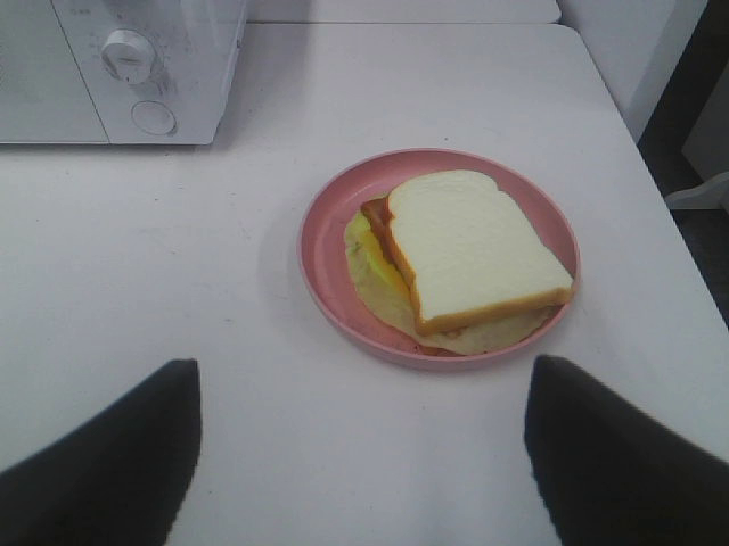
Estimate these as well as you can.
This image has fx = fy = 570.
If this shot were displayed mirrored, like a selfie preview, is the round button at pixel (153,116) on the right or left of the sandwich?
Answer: right
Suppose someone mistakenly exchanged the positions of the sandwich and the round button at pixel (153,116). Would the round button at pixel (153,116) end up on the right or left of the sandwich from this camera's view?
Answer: right
